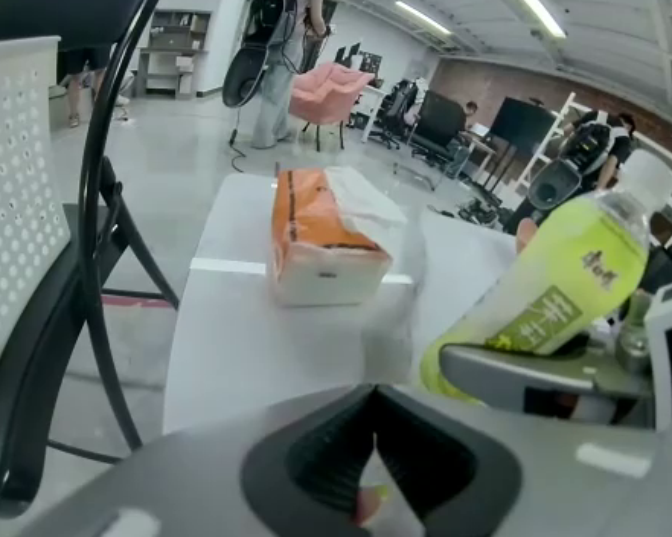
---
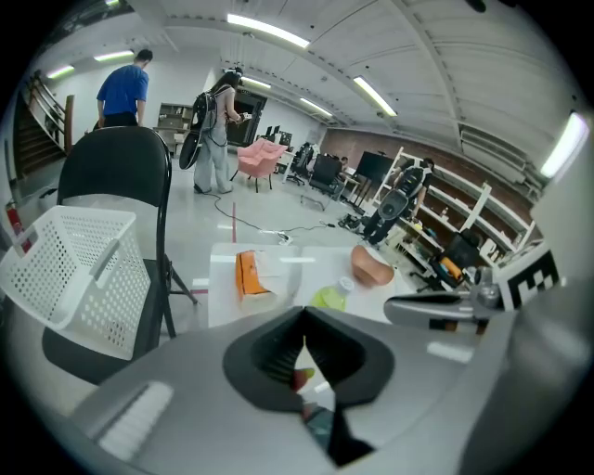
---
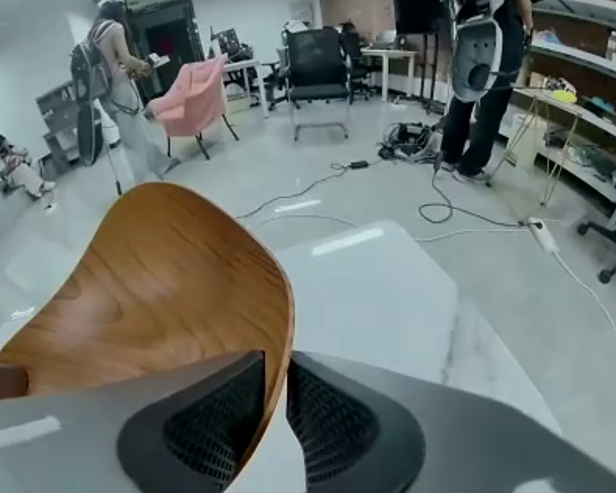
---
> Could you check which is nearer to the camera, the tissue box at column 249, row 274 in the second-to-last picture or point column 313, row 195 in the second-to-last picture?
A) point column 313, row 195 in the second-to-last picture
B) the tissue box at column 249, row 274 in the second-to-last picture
B
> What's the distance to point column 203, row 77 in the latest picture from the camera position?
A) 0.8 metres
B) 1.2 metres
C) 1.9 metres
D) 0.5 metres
C
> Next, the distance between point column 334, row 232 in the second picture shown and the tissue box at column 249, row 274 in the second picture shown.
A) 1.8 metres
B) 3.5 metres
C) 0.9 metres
A
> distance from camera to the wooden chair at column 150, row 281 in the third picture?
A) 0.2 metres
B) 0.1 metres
A
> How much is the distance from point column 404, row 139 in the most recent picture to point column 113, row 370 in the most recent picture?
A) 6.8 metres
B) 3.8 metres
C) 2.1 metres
C
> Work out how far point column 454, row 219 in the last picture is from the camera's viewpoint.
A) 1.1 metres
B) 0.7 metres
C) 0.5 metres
A
